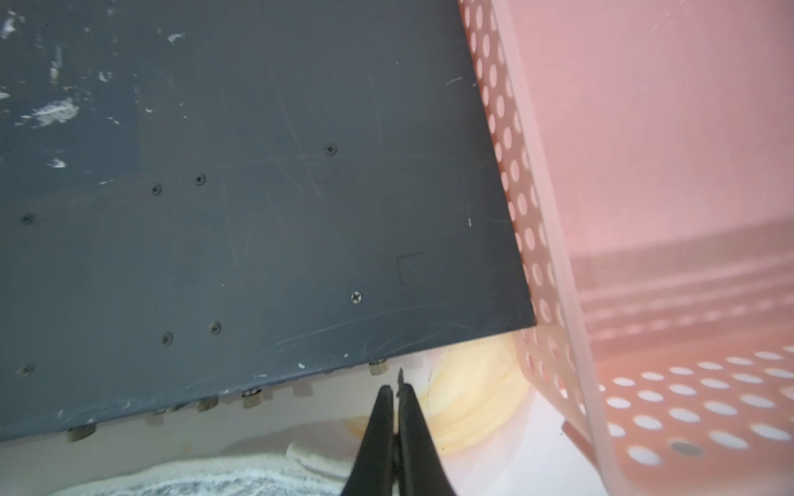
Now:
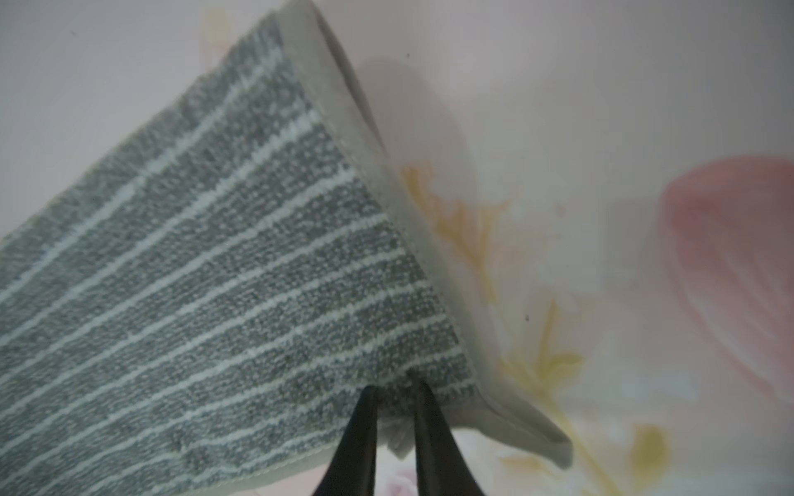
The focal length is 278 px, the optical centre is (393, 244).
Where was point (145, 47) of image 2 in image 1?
out of view
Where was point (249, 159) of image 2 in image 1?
out of view
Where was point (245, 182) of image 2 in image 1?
out of view
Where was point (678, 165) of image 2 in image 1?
out of view
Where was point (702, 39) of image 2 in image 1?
out of view
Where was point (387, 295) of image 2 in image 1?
out of view
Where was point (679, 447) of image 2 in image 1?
out of view
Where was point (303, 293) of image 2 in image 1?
out of view
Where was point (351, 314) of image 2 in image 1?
out of view
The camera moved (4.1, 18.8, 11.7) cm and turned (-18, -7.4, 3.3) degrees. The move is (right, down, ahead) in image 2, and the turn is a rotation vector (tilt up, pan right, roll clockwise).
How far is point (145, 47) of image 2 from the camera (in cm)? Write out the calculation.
Same point in image 1: out of view, so can't triangulate
Depth by eye ≈ 9.8 cm
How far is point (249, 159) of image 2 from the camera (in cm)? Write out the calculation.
Same point in image 1: out of view, so can't triangulate
Depth by eye ≈ 7.5 cm
